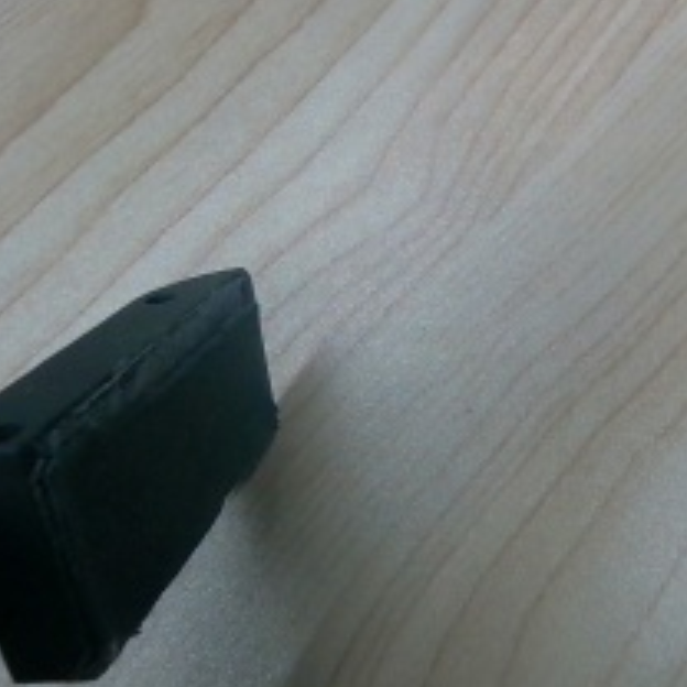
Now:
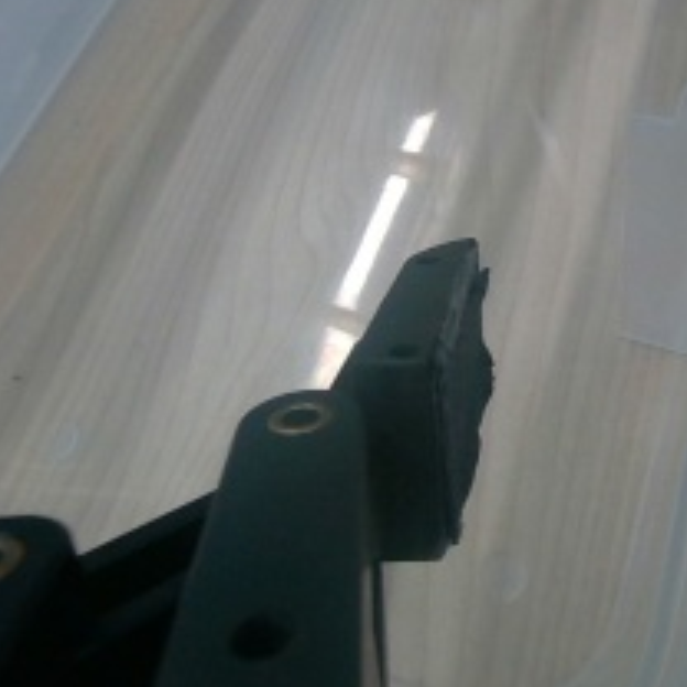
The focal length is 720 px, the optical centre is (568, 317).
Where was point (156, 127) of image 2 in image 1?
out of view
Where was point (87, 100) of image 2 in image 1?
out of view
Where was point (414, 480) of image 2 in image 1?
on the gripper
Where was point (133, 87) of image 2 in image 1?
out of view
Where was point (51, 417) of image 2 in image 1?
out of view
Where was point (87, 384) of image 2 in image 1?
out of view
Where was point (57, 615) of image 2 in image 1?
on the gripper
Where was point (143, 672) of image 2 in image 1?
on the gripper
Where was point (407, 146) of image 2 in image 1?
out of view
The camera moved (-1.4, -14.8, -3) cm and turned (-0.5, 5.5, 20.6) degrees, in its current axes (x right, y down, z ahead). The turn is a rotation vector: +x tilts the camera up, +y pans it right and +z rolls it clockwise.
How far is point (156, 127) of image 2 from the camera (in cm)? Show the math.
In image 1: out of view, so can't triangulate
Estimated depth ≈ 21.9 cm
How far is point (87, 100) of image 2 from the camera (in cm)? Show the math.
In image 1: out of view, so can't triangulate
Estimated depth ≈ 22.4 cm
